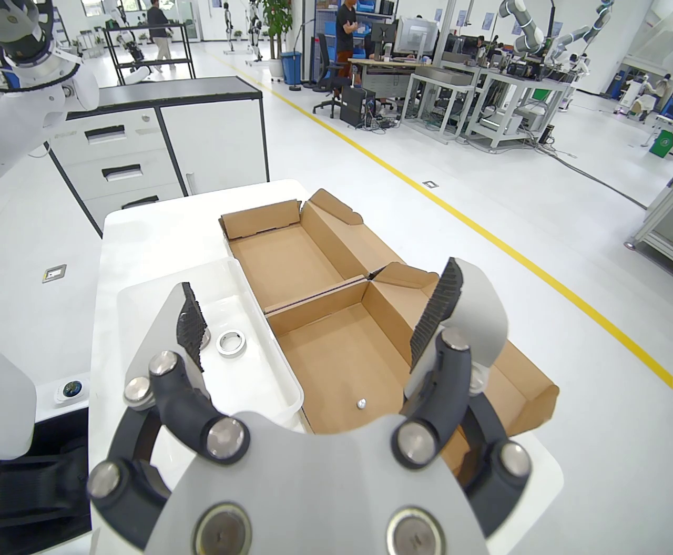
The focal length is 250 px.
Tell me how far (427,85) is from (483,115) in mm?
970

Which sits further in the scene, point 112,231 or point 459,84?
point 459,84

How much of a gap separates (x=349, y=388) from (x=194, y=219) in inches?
24.01

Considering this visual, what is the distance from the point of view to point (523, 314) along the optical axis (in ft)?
4.567

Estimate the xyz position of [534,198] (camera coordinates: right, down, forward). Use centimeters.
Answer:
(204.3, -67.9, 234.1)

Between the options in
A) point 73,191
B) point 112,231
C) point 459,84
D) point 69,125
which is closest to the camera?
point 112,231

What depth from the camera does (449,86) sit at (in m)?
2.993

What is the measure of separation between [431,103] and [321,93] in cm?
207.7

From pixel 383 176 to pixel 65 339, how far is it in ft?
8.325

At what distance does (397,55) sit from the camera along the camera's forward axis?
361.1 cm

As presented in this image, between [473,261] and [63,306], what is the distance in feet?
7.951

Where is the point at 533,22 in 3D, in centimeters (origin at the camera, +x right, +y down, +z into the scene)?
(223.2, -260.6, 234.3)

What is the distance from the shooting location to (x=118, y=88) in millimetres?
992

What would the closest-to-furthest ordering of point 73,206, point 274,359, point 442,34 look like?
point 274,359 → point 73,206 → point 442,34

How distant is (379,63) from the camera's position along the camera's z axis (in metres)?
3.274

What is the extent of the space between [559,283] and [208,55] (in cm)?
695.7

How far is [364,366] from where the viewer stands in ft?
1.453

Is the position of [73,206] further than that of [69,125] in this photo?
Yes

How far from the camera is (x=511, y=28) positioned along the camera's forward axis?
14.782 ft

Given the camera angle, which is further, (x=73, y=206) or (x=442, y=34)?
(x=442, y=34)

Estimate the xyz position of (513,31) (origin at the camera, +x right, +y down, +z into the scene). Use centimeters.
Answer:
(378.5, -473.2, 451.4)

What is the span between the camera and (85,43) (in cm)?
429.2

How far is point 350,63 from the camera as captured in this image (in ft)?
11.775
